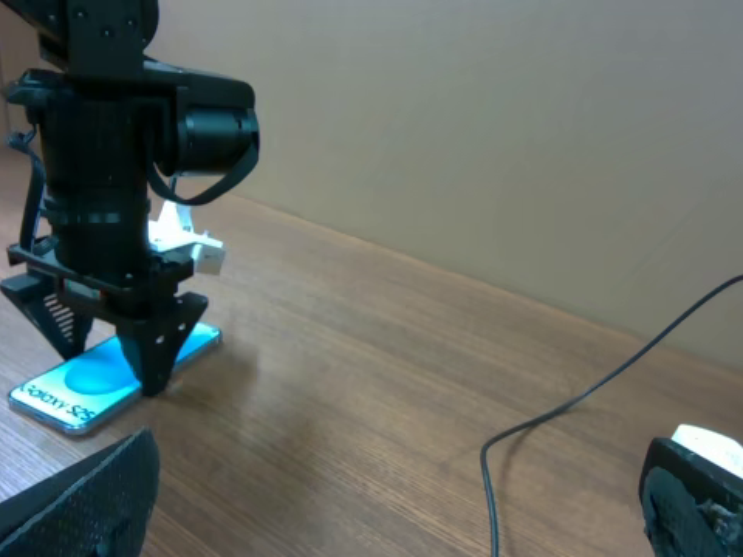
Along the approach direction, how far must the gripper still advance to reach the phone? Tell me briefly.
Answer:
Looks like 20.3 cm.
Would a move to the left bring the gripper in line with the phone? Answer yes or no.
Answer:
Yes.
